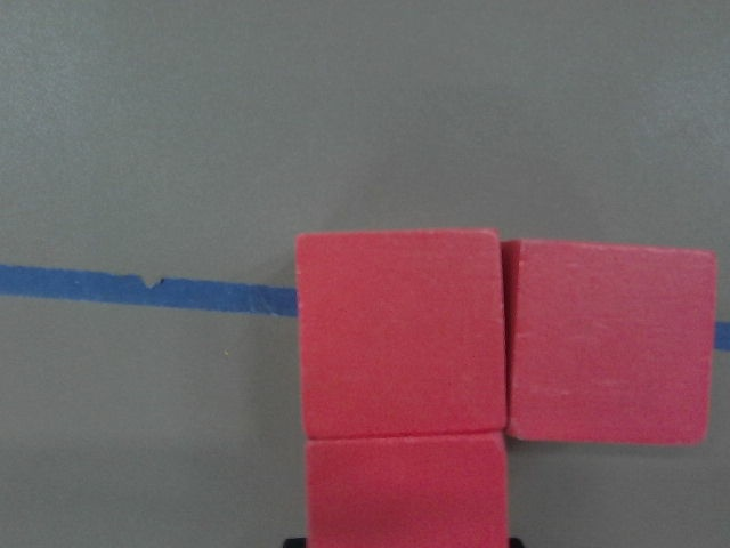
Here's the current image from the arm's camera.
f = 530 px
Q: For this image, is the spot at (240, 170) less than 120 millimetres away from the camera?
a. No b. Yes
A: a
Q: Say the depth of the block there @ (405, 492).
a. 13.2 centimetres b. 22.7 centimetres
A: a
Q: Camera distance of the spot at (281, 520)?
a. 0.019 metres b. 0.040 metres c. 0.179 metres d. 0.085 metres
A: c
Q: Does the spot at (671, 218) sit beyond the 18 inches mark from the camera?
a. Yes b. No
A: b
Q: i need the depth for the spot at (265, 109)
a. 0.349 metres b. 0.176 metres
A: b
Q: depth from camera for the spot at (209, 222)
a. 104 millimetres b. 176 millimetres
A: b
